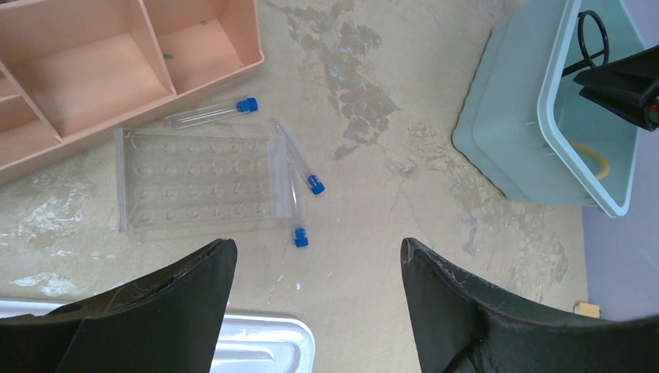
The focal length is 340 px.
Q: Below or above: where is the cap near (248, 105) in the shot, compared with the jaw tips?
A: above
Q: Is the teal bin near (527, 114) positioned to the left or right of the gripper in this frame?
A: right
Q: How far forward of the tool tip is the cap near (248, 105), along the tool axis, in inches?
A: 7.3 inches
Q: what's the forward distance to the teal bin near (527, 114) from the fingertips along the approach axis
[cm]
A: 21.7 centimetres
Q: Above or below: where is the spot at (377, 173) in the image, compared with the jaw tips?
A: above
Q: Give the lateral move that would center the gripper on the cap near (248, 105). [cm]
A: 7.3 centimetres left
